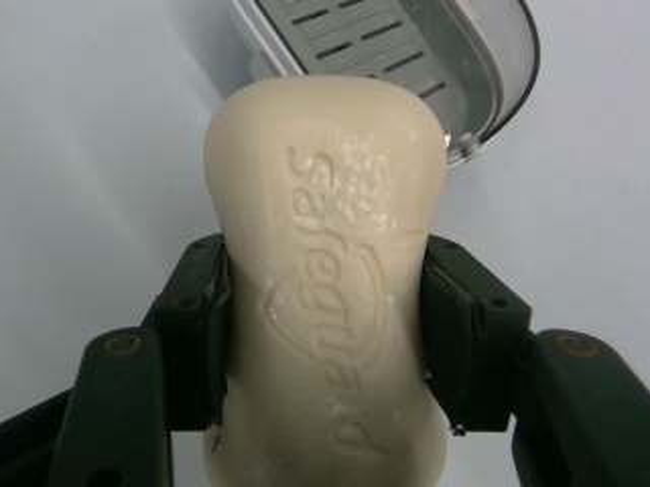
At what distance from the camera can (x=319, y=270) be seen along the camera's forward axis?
2.96 inches

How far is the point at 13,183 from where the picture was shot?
0.172 metres

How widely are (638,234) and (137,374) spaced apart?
0.824ft

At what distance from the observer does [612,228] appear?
22.9 centimetres

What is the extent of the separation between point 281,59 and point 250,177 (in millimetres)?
93

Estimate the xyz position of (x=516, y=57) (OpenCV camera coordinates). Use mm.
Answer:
(95, -93, 229)

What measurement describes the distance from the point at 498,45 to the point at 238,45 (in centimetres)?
12.7

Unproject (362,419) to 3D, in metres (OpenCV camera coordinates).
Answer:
(0.006, 0.030, 0.076)

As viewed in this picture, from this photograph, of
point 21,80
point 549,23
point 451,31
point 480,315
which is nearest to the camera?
point 480,315

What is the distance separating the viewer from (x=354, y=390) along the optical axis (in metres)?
0.076

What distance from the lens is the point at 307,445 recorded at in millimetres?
75

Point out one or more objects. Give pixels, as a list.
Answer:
- soap dish (407,51)

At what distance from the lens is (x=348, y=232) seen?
76 mm

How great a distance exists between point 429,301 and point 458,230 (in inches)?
5.32

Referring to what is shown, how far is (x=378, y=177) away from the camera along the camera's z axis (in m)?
0.077

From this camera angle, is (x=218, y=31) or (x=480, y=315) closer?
(x=480, y=315)

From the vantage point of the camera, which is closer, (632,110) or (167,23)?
(167,23)

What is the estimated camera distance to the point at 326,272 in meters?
0.075
